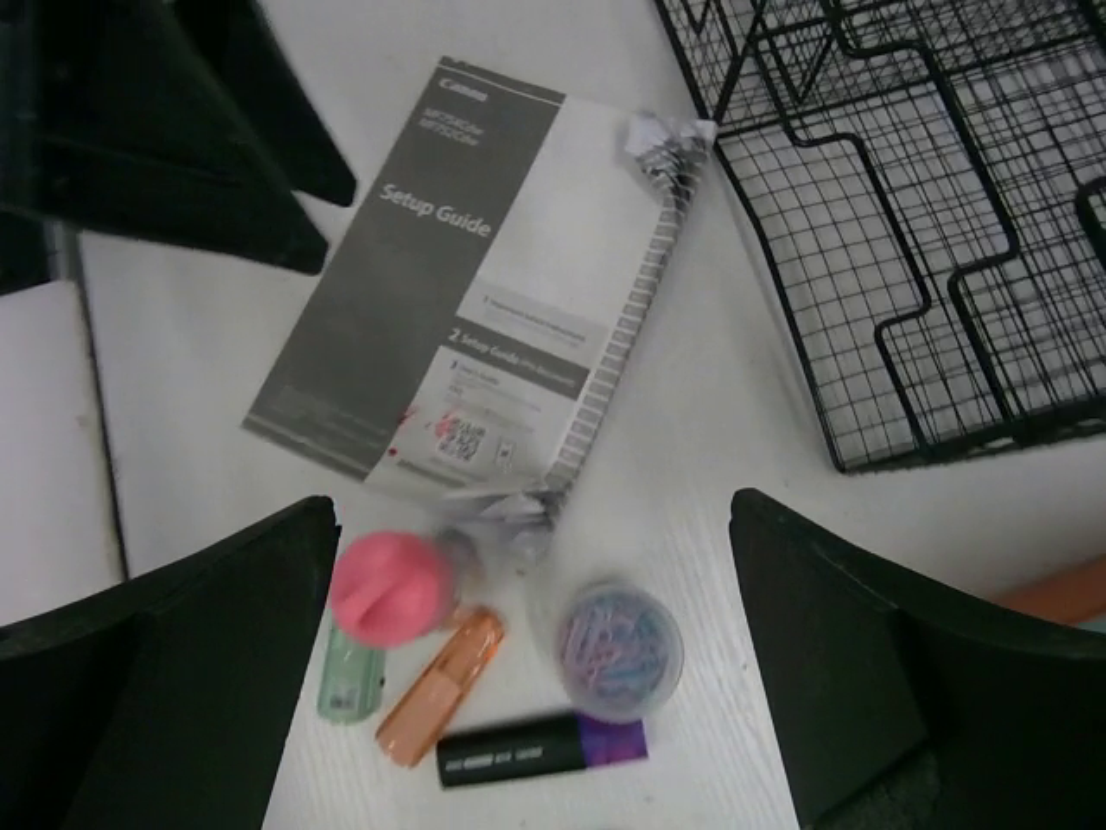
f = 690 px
### Looking at the orange marker at (412,727), how wide is it (m)?
0.025

### What would the manual at (455,353) measure tip to tip (m)?
0.261

### how long is the orange marker at (412,727)
In m, please.
0.085

### ok so the orange marker at (412,727) and the rack at (911,146), which one is further away from the camera in this shot
rack

